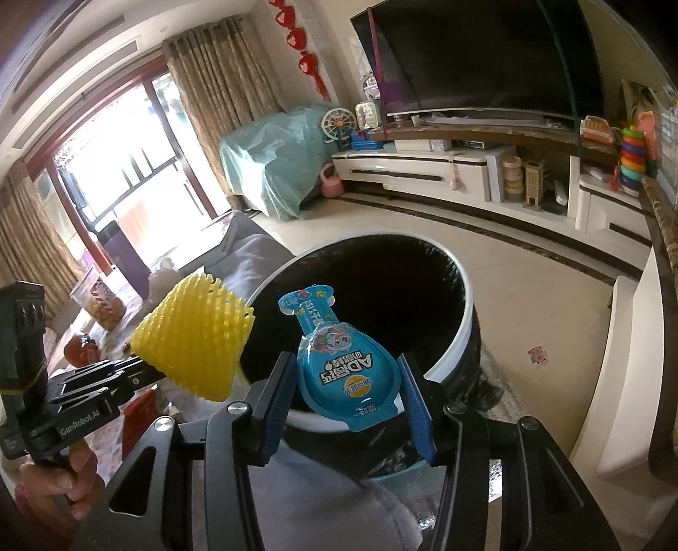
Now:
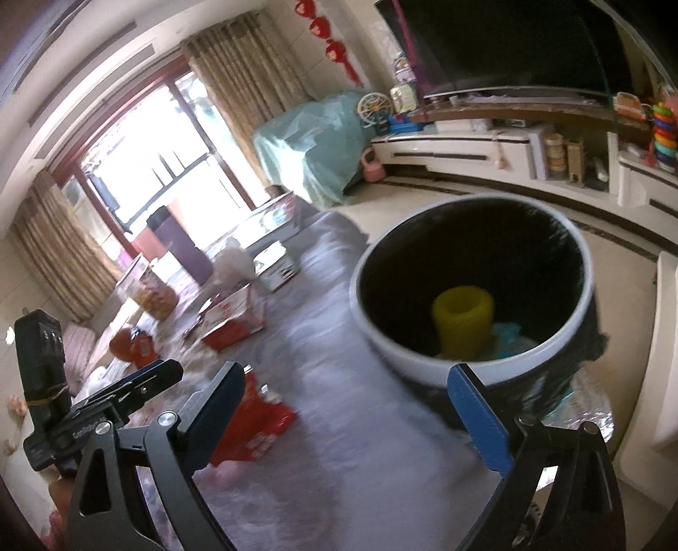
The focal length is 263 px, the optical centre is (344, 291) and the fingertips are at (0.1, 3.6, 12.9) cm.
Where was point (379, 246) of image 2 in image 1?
[273, 282]
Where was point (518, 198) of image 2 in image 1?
[425, 234]
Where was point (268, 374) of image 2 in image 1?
[177, 392]
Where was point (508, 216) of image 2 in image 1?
[408, 253]
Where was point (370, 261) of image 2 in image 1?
[260, 298]
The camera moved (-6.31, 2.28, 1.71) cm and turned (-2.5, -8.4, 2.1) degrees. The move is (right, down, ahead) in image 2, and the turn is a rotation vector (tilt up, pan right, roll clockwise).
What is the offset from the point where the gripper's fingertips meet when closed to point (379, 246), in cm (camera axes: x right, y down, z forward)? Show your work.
In image 1: (273, 282)
Lens distortion: small
Without the rotation = (273, 282) rotated by (2.5, 8.4, -2.1) degrees = (312, 273)
Parallax in x = 312 - 379 = -67 px
Pixels from centre = 312 - 344 = -32 px
Depth = (focal length · move right - pixels from centre · move ahead) / parallax = (263 · (-6.31) - (-32) · 1.71) / (-67) = (-1659.53 - (-54.72)) / (-67) = -1604.81 / (-67) = 24.0 cm
Right of the camera = (x - centre x) · depth / focal length = (379 - 344) · 24.0 / 263 = 3.2 cm
Down from the camera = (y - centre y) · depth / focal length = (246 - 291) · 24.0 / 263 = -4.1 cm
From the fingertips = (right, down, depth) - fingertips = (3.2, -4.1, 24.0) - (0.1, 3.6, 12.9) = (3.1, -7.7, 11.1) cm
Would the fingertips close on that exact spot? no
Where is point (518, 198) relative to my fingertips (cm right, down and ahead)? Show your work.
In image 1: (425, 234)
Lens distortion: too large to triangulate
Depth ≈ 18.7 cm
Right of the camera ≈ 15.6 cm
Down from the camera ≈ -8.3 cm
From the fingertips = (right, down, depth) - fingertips = (15.6, -8.3, 18.7) - (0.1, 3.6, 12.9) = (15.5, -11.9, 5.8) cm
Would the fingertips close on that exact spot? no
